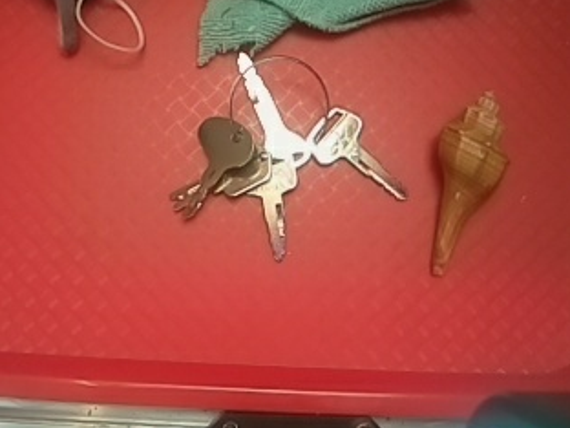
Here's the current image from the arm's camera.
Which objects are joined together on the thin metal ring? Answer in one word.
Keys
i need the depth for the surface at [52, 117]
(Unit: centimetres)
29.4 centimeters
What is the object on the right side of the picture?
It is a brown spiral seashell.
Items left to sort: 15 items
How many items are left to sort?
15 items
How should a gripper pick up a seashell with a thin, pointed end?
Gently, by its thicker middle.
